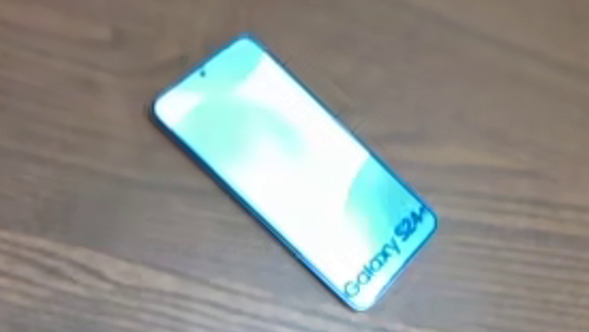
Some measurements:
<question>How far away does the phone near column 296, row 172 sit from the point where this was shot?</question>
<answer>It's about 38.9 centimetres away.</answer>
